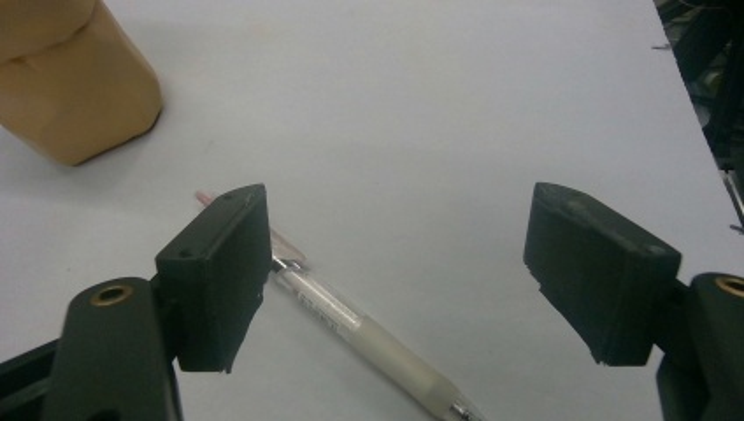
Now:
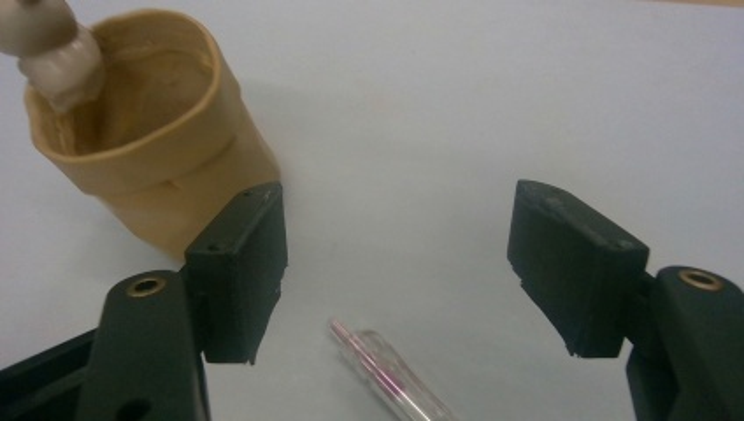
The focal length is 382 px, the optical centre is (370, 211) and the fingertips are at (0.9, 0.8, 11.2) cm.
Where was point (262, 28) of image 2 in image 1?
out of view
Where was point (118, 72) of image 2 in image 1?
out of view
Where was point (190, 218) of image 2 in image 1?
[58, 107]
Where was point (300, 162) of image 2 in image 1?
[184, 81]
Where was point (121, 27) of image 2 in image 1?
out of view
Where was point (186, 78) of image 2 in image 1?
out of view
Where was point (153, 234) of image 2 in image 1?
[25, 123]
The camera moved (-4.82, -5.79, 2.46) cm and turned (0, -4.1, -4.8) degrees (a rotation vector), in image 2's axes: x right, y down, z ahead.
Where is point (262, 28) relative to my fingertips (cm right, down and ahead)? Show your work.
Match in image 1: out of view, so can't triangulate
Depth ≈ 27.0 cm
Right of the camera = (x - centre x) · depth / focal length = (262 - 370) · 27.0 / 382 = -7.6 cm
Down from the camera = (y - centre y) · depth / focal length = (28 - 211) · 27.0 / 382 = -12.9 cm
From the fingertips = (right, down, depth) - fingertips = (-7.6, -12.9, 27.0) - (0.9, 0.8, 11.2) = (-8.5, -13.7, 15.8) cm
If I closed now, would that point be between the fingertips? no
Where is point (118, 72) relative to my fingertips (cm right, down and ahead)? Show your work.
Match in image 1: out of view, so can't triangulate
Depth ≈ 15.8 cm
Right of the camera = (x - centre x) · depth / focal length = (118 - 370) · 15.8 / 382 = -10.4 cm
Down from the camera = (y - centre y) · depth / focal length = (72 - 211) · 15.8 / 382 = -5.7 cm
From the fingertips = (right, down, depth) - fingertips = (-10.4, -5.7, 15.8) - (0.9, 0.8, 11.2) = (-11.3, -6.5, 4.6) cm
If I closed now, would that point be between the fingertips? no
